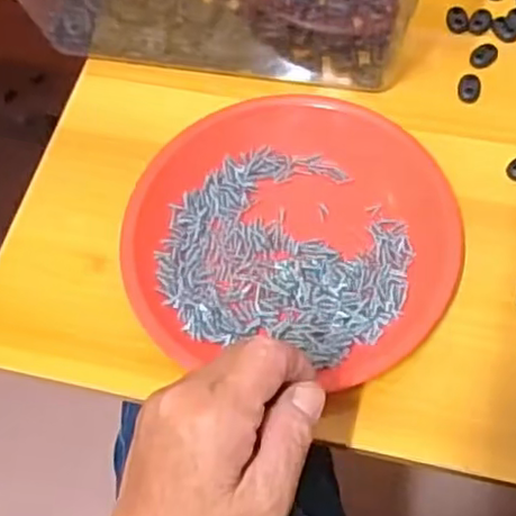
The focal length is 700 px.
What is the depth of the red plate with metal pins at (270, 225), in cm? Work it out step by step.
Edge pixels: (119, 242), (464, 242)
Real size: about 21.1 cm
Apparent size = 464 - 119 = 345 px
Distance = focal length * real size / apparent size = 700 * 21.1 / 345 = 42.8 cm
